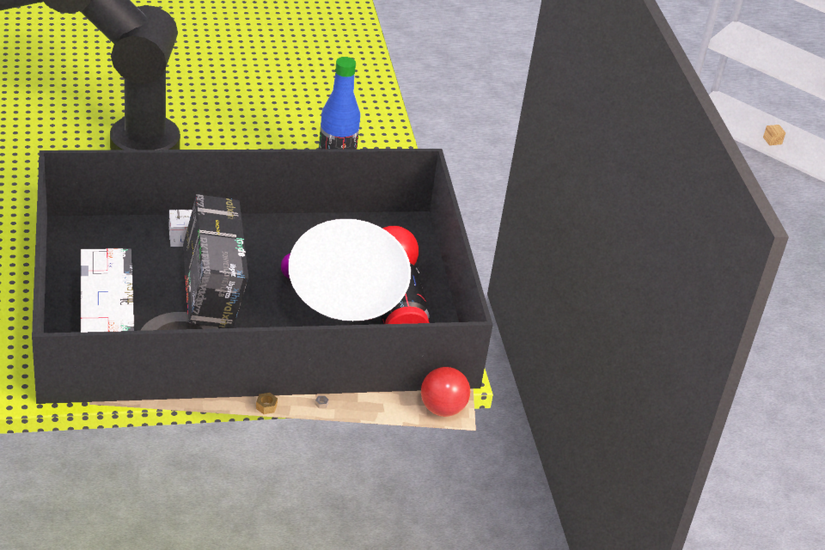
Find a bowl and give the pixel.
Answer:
(349, 270)

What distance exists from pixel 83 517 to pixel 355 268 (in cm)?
97.8

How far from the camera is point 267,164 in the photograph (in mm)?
2329

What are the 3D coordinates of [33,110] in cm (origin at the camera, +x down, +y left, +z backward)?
(-26.9, 61.9, -253.4)

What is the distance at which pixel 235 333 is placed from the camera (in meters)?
2.01

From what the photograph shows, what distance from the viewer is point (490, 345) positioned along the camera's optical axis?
3378 mm

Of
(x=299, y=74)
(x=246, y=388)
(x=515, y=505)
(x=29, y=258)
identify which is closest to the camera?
(x=246, y=388)

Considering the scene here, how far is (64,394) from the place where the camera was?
203.3 cm

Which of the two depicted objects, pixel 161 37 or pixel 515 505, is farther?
pixel 515 505

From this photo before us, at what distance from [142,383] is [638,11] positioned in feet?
3.36

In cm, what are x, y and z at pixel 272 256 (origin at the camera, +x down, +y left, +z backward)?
(-2.8, 20.9, -231.3)

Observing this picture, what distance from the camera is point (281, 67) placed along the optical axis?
271.1 cm

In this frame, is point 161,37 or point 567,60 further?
point 567,60

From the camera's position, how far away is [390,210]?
242.5cm

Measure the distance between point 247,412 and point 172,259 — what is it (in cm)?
32.8

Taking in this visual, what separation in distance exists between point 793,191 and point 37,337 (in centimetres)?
247.4

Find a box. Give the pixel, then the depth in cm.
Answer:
(215, 261), 210.1 cm

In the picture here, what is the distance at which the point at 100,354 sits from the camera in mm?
1997

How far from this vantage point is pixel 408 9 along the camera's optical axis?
4.42 metres
